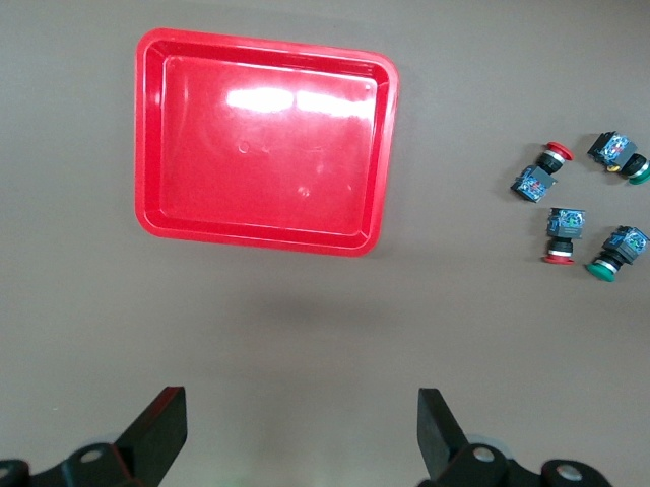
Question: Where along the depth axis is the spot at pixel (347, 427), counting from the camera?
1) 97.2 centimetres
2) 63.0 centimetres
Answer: 2) 63.0 centimetres

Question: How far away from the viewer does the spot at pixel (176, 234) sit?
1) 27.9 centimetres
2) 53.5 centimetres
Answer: 2) 53.5 centimetres

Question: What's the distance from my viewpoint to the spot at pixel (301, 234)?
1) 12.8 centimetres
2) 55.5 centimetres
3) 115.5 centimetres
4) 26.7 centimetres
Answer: 2) 55.5 centimetres

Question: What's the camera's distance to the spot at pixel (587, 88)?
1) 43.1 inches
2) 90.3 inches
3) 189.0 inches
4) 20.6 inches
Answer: 4) 20.6 inches

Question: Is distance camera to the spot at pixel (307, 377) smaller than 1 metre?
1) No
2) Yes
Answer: 2) Yes

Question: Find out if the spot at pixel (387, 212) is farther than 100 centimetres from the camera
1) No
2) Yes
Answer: 1) No

